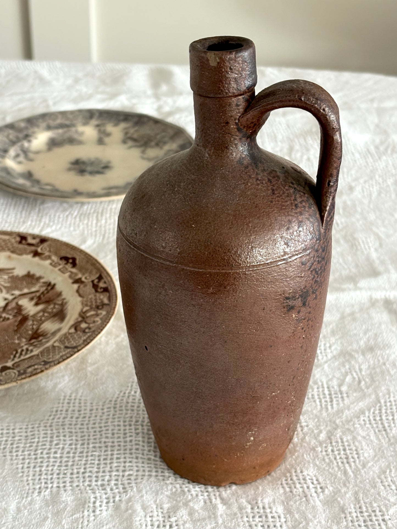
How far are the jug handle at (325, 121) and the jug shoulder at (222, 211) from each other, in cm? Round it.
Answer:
roughly 8 cm
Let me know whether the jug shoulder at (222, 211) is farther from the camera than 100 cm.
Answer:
no
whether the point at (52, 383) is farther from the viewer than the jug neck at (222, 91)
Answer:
yes
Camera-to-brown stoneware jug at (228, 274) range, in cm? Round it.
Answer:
roughly 53 cm
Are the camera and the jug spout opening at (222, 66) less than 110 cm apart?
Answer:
yes
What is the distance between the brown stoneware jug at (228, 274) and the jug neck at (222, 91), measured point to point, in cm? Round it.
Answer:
roughly 10 cm
